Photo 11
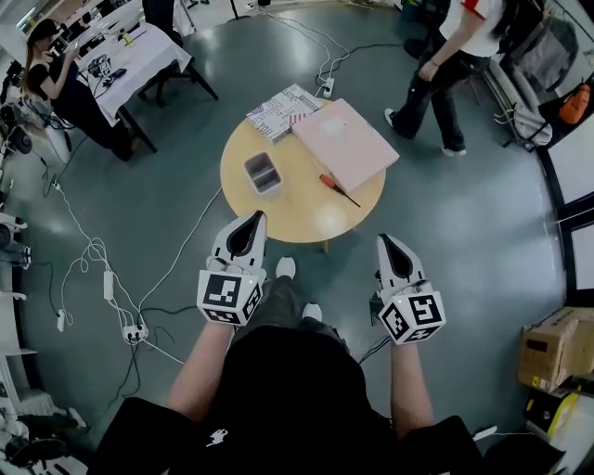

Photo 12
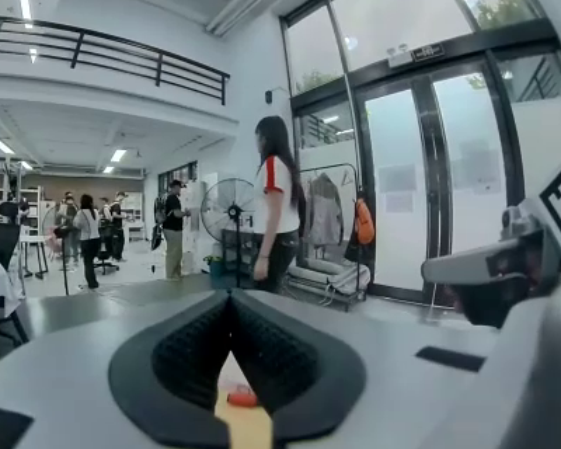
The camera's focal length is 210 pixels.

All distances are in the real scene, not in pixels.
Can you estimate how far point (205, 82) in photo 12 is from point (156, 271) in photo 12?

12.0 feet

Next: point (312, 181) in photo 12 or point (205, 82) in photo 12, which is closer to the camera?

Point (312, 181) in photo 12

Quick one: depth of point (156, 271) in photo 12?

11.6 feet

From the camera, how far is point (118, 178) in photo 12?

14.5 feet

